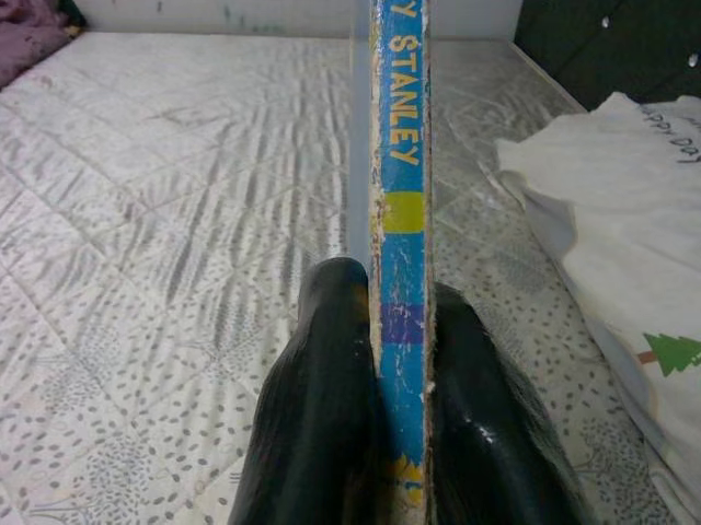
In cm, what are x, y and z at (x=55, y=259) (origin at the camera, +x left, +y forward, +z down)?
(39.1, 58.1, -0.3)

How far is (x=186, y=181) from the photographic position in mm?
729

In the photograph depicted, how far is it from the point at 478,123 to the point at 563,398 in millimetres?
643

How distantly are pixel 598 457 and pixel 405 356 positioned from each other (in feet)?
1.515

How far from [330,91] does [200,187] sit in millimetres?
453

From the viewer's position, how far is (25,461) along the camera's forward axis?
39.5 centimetres

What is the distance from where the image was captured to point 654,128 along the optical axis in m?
0.579

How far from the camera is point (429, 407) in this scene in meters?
0.062

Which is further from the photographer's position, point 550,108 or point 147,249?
point 550,108

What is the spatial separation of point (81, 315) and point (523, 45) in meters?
1.284

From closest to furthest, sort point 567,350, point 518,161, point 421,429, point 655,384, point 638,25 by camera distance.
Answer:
point 421,429 → point 655,384 → point 567,350 → point 518,161 → point 638,25

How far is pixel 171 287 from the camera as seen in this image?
55.4cm

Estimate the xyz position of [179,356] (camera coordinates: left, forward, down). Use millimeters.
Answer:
(189, 480, 102)

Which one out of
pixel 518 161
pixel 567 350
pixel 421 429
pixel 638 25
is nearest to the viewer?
pixel 421 429

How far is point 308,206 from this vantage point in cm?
69.1

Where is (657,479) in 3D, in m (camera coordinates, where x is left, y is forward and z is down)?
(-0.278, 0.407, 0.200)

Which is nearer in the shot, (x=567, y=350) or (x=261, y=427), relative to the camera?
(x=261, y=427)

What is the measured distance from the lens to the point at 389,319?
0.207ft

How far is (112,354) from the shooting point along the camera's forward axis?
47.8cm

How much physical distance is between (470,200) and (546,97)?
497mm

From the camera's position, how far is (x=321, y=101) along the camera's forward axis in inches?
38.52

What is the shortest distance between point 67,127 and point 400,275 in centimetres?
99.4

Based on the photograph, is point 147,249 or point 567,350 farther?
point 147,249
